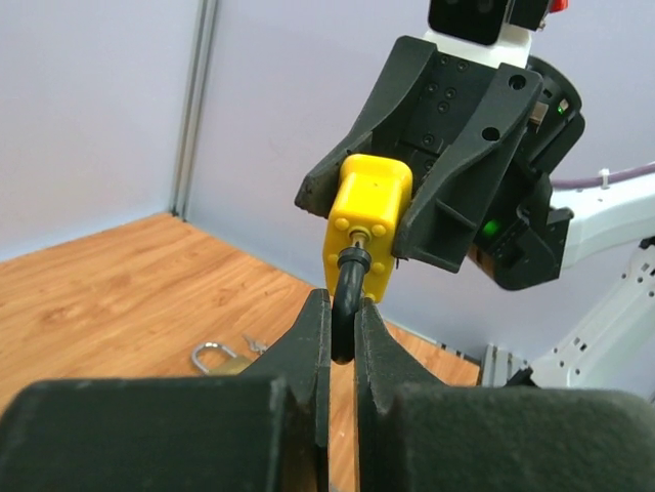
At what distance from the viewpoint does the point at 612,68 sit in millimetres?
618

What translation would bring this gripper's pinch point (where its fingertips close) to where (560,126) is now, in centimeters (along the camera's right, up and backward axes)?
(14.7, 9.9, -13.5)

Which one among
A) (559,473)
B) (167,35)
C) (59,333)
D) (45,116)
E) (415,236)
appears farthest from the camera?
(167,35)

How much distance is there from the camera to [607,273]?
715 millimetres

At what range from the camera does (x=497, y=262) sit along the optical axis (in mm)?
307

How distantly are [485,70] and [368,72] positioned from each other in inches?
23.57

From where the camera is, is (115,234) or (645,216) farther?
(115,234)

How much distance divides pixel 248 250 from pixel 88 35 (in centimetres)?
49.2

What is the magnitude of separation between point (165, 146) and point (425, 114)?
2.620 feet

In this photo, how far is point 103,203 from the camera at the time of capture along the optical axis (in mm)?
826

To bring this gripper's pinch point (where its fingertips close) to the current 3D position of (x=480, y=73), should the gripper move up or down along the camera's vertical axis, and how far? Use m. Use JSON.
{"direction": "up", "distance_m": 0.106}

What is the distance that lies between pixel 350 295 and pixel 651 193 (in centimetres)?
34.7

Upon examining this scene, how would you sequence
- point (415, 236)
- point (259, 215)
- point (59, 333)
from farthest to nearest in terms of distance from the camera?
1. point (259, 215)
2. point (59, 333)
3. point (415, 236)

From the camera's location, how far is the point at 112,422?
33mm

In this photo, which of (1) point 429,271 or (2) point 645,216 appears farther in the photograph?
(1) point 429,271

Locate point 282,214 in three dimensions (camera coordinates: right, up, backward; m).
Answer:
(-0.092, 0.065, -0.931)

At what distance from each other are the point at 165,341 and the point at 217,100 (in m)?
0.519

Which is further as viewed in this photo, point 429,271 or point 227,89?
point 227,89

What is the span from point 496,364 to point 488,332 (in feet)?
0.219

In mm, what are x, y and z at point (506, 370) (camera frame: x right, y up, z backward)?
(320, -222, -772)

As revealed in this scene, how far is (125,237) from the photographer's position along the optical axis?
822mm

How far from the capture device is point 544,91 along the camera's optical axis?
0.265 meters

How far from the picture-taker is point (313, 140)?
854 millimetres

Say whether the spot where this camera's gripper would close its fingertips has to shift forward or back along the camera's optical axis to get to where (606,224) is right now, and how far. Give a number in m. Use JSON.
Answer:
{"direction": "forward", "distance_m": 0.195}

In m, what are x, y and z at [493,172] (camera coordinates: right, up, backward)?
(0.077, 0.034, -0.201)

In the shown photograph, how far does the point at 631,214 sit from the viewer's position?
35.1 centimetres

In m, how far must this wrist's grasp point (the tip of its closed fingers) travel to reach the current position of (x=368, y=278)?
0.012
